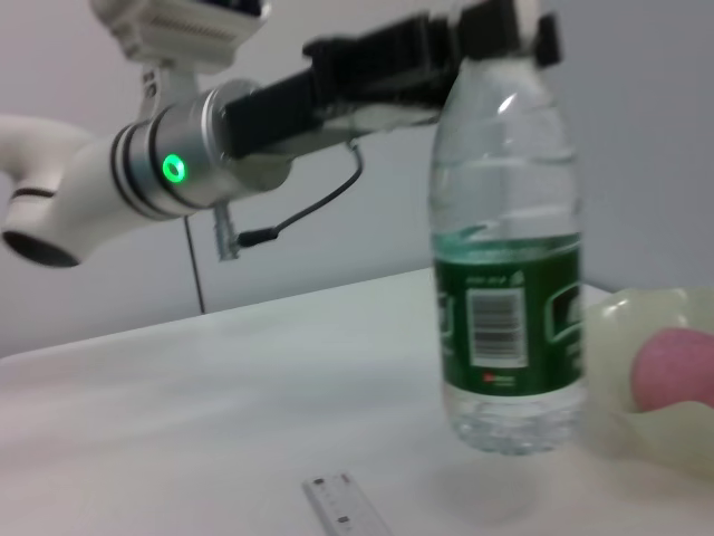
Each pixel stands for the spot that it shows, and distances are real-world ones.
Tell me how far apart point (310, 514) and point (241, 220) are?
1.468 feet

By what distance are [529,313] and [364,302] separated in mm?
457

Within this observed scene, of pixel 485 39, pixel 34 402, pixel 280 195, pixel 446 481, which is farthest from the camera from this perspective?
pixel 280 195

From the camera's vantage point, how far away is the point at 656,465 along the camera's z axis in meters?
0.392

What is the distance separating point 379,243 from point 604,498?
0.499 meters

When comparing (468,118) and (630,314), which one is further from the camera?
(630,314)

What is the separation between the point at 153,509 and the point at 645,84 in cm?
51.3

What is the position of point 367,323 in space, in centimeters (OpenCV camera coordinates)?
(0.3, 5.3, 66.9)

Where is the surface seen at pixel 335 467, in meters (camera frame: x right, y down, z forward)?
(-0.018, 0.124, 0.425)

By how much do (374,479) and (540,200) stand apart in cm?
21.3

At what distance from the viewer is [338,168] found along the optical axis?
2.591 ft

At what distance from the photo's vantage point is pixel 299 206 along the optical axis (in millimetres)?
786

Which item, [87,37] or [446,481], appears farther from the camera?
[87,37]

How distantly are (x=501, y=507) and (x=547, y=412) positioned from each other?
10.3 cm

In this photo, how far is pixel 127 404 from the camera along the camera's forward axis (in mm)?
544

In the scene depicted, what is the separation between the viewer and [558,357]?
28.9 centimetres

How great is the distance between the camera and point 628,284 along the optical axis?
663 mm

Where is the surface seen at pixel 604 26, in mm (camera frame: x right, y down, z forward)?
(219, -223, 624)

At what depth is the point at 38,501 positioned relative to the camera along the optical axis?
16.64 inches

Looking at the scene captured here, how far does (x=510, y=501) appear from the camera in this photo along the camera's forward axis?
372mm

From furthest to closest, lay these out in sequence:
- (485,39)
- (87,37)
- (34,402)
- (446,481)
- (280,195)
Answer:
(280,195)
(87,37)
(34,402)
(446,481)
(485,39)

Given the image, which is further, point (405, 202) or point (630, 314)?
point (405, 202)

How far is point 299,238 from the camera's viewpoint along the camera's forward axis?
2.613 feet
